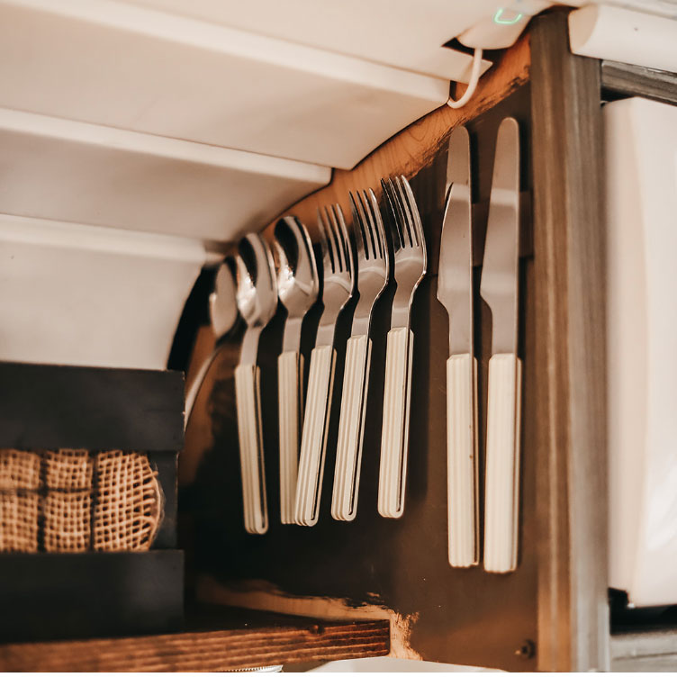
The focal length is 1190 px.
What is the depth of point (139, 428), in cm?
57.3
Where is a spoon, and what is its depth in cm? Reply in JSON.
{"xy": [292, 359], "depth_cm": 71.7}
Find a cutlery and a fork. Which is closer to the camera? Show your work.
Cutlery: pixel (501, 356), depth ≈ 56.7 cm
Fork: pixel (400, 347), depth ≈ 62.7 cm
Depths: 56.7 < 62.7
Closer to the camera: cutlery
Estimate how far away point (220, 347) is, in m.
0.80
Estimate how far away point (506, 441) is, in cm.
55.9
